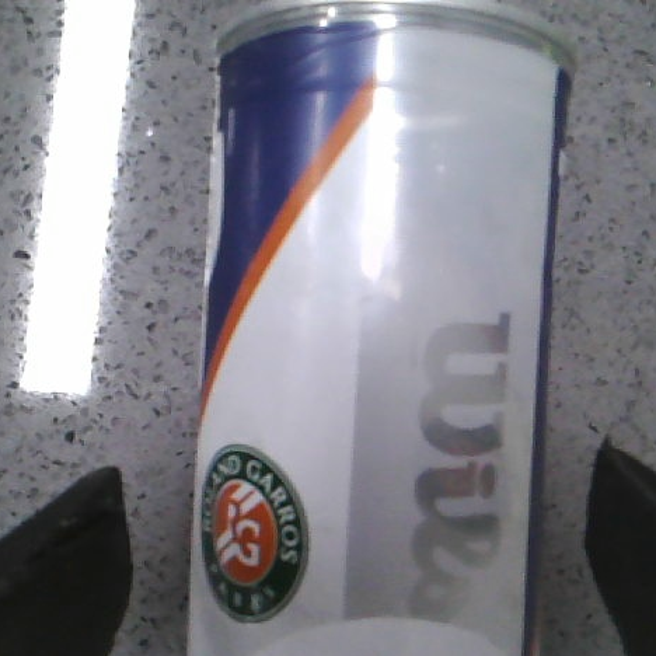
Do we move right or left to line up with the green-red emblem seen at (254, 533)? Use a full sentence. Measured against the claw, the green-red emblem seen at (254, 533) lies left.
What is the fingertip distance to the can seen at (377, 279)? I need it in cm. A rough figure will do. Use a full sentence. Measured from the fingertips, the can seen at (377, 279) is 4 centimetres away.
